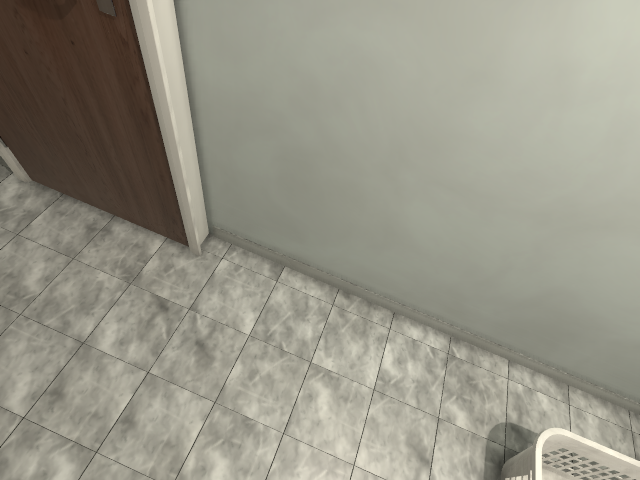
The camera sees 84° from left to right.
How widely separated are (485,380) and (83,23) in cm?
173.3

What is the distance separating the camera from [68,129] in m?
1.186

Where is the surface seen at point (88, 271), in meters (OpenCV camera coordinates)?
(-0.915, 0.125, 1.413)

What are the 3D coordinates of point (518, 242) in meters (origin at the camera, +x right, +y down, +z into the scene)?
(0.562, 0.007, 1.012)

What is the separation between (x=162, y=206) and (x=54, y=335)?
0.584 meters

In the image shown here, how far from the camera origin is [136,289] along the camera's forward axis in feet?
4.611

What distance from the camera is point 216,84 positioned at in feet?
3.168

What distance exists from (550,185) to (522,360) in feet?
3.045

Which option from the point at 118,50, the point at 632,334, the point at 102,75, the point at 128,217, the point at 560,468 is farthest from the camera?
the point at 128,217

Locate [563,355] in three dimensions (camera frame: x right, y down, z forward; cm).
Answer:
(92.2, 43.7, 135.4)

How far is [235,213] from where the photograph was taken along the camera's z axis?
4.620 feet

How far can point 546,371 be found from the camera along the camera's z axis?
1.468m

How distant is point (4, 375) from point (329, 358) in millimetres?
1093

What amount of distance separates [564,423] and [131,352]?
166.4 cm

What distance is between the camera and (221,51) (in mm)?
884

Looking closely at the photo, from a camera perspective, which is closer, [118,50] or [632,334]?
[118,50]

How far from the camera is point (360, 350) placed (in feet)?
4.665

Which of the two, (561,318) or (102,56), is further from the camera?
(561,318)

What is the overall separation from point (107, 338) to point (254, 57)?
1.088 meters

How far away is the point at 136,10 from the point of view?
2.438 ft

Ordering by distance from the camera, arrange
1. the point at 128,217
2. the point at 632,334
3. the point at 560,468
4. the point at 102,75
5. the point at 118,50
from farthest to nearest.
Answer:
the point at 128,217, the point at 560,468, the point at 632,334, the point at 102,75, the point at 118,50

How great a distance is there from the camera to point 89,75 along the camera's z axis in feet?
3.143

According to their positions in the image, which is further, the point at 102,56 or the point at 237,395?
the point at 237,395
